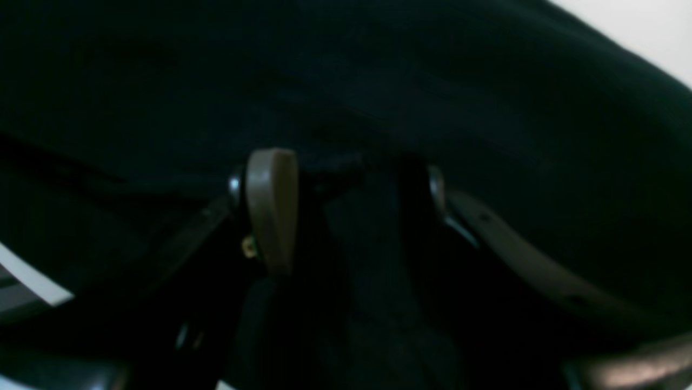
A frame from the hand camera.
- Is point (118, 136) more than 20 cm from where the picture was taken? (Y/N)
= N.
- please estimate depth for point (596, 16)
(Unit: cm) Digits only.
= 12.7
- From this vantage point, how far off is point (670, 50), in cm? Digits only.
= 12.7
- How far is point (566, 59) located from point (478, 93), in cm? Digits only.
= 4.6
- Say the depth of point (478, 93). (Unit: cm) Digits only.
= 11.5
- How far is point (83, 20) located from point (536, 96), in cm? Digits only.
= 19.5
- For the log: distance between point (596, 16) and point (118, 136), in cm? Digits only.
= 20.7
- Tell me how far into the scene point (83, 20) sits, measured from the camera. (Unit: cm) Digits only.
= 13.0
